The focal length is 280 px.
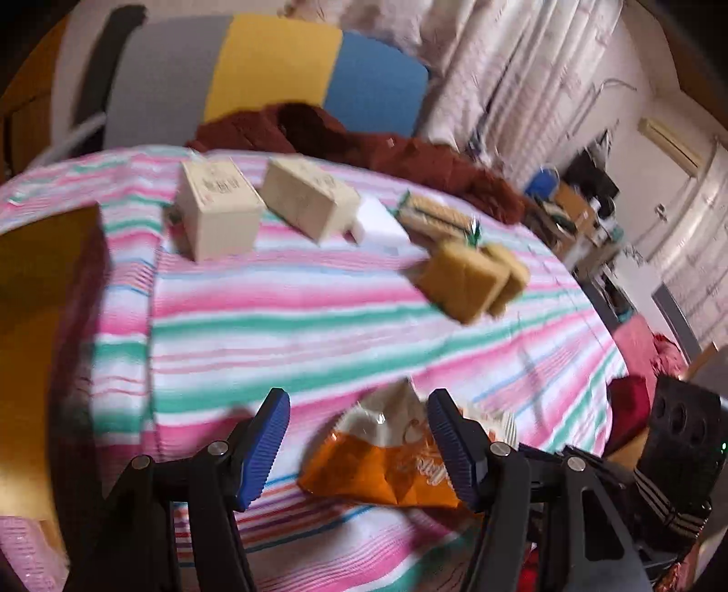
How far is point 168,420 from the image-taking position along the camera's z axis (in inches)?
4.38

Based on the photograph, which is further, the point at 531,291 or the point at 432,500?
the point at 531,291

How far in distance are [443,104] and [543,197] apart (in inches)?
51.85

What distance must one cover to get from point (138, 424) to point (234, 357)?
2.87 inches

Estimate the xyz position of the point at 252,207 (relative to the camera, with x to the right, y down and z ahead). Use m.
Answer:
(-0.077, -0.081, 0.183)

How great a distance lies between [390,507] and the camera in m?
0.132

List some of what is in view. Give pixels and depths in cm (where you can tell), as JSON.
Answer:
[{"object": "green-edged biscuit pack", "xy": [432, 214], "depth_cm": 33.3}, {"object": "gold-topped box", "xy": [41, 292]}, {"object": "white block", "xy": [378, 219], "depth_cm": 31.5}]

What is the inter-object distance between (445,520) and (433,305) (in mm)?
200

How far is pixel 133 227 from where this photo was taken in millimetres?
182

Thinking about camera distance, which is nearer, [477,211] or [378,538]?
[378,538]

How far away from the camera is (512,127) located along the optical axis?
105.8 cm

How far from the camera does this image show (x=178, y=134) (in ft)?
1.963

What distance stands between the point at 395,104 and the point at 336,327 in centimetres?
99.9

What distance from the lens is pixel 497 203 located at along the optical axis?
1.827 ft

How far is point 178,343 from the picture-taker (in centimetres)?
14.0

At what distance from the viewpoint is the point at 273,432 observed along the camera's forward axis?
9.6 centimetres

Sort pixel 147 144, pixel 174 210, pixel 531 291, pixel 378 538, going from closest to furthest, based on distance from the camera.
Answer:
pixel 378 538 → pixel 174 210 → pixel 531 291 → pixel 147 144

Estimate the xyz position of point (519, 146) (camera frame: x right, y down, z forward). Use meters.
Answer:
(0.894, -0.946, 1.135)
